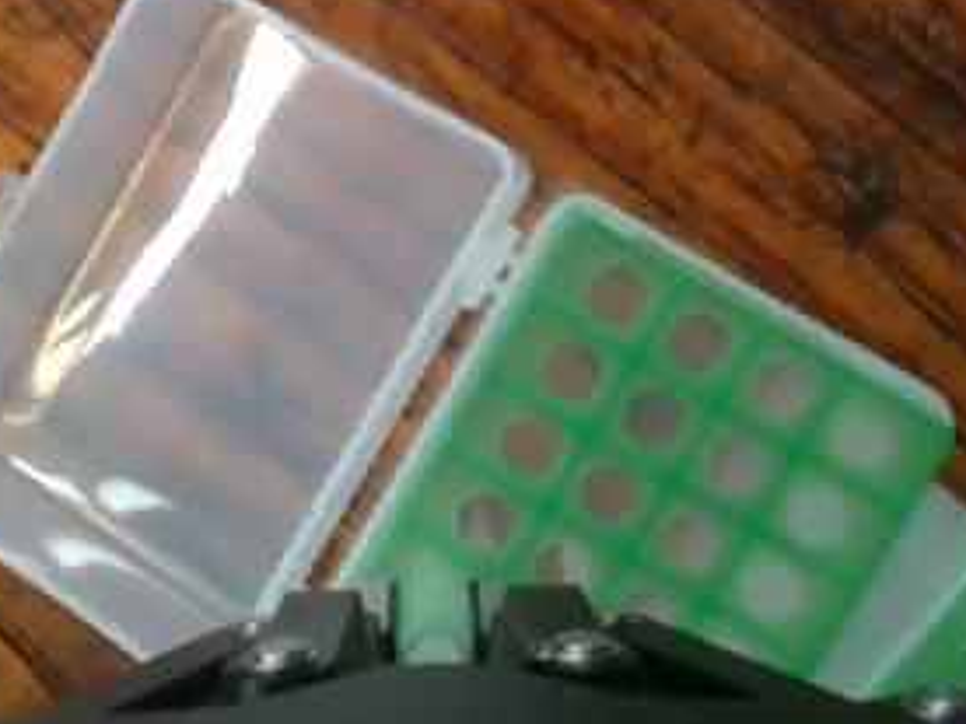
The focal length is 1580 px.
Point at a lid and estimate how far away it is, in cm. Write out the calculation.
Position in the image: (253, 222)
Edge pixels: (21, 572), (350, 59)
Span in pixels = √((350 - 21)² + (572 - 59)²) = 609 px
Real span ≈ 16.7 cm
Depth = focal length × real span / span in pixels = 1580 × 16.7 / 609 = 43.3 cm
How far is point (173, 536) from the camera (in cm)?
43.5
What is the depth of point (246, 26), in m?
0.424
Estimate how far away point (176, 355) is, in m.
0.430
